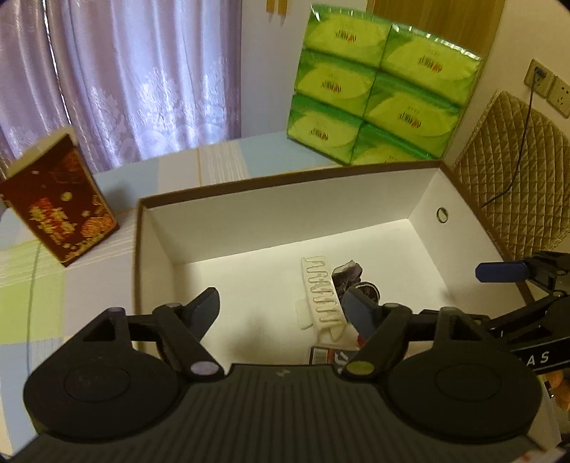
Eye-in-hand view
Between point (280, 63) and point (135, 85), the one that comes first in depth is point (280, 63).
Comparing point (371, 354) and point (450, 224), the smaller distance from the camera belongs to point (371, 354).
Measured from the camera, point (224, 72) is 102.1 cm away.
The 3D distance between point (224, 72) and point (280, 63) comes to 44.8 cm.
The distance from point (86, 86) to point (288, 67) is 85.9 cm.
